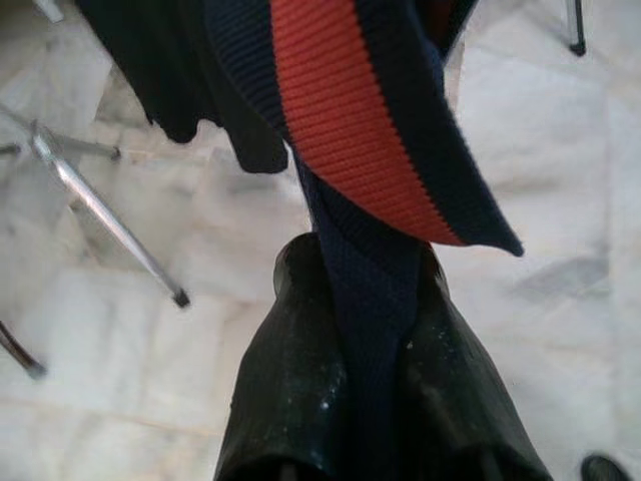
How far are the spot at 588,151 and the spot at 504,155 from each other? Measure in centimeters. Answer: 16.9 centimeters
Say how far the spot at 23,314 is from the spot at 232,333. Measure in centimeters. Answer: 46.6 centimeters
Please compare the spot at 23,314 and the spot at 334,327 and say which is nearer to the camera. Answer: The spot at 334,327
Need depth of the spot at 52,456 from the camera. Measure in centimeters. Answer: 74.5 centimeters
